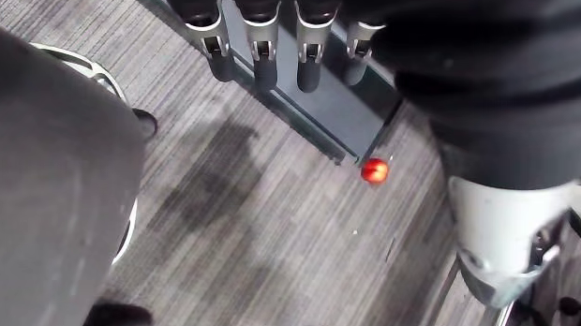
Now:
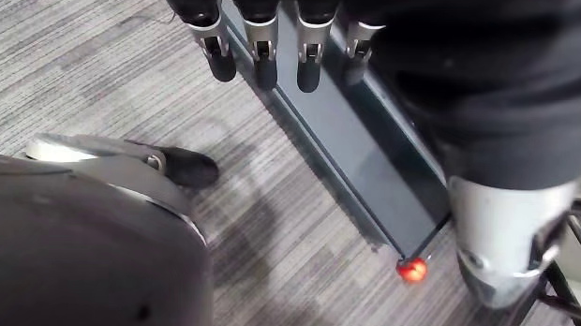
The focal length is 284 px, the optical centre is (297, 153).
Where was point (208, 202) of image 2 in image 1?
[156, 155]
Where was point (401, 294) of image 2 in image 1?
[371, 197]
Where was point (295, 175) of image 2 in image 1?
[241, 109]
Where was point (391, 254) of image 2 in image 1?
[354, 163]
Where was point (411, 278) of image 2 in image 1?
[376, 180]
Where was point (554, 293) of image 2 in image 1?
hidden
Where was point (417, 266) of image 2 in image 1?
[378, 167]
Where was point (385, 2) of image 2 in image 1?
on the gripper
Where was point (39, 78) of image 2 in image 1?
out of view
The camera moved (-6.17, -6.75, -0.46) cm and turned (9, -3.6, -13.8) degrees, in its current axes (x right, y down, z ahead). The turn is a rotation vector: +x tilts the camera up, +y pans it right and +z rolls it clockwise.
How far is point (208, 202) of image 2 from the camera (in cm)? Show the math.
Match in image 1: (156, 155)
Lens distortion: small
With the camera's turn undone = (156, 155) rotated by (-9, 3.6, 13.8) degrees = (175, 168)
Disparity in y = 168 - 202 = -34 px
Pixels from centre = 168 - 153 = 15 px
Depth = (focal length · move down - pixels from centre · move ahead) / disparity = (284 · (-6.75) - 15 · (-0.46)) / (-34) = (-1917 - (-6.9)) / (-34) = -1910.1 / (-34) = 56.2 cm
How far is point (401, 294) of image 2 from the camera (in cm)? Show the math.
Match in image 1: (371, 197)
Lens distortion: small
With the camera's turn undone = (371, 197) rotated by (-9, 3.6, 13.8) degrees = (375, 265)
Disparity in y = 265 - 294 = -29 px
Pixels from centre = 265 - 153 = 112 px
Depth = (focal length · move down - pixels from centre · move ahead) / disparity = (284 · (-6.75) - 112 · (-0.46)) / (-29) = (-1917 - (-51.52)) / (-29) = -1865.48 / (-29) = 64.3 cm
